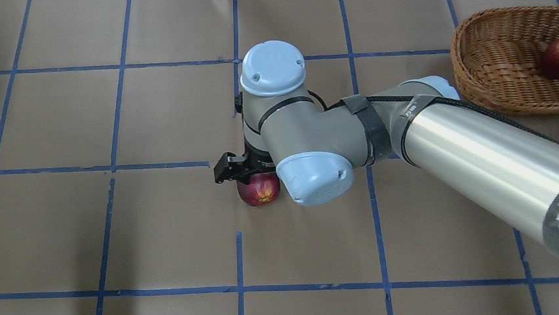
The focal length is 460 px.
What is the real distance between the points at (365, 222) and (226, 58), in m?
0.443
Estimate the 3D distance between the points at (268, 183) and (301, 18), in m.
0.439
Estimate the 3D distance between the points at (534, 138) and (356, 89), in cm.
57.8
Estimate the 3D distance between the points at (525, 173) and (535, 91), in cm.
67.6
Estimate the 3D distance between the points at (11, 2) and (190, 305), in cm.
83.2
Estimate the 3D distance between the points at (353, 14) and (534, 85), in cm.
38.7
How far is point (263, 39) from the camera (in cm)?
100.0
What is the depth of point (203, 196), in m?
0.863
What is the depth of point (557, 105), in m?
0.837
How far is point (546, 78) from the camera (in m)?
0.902
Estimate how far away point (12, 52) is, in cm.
103.3
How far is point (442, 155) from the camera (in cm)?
43.6
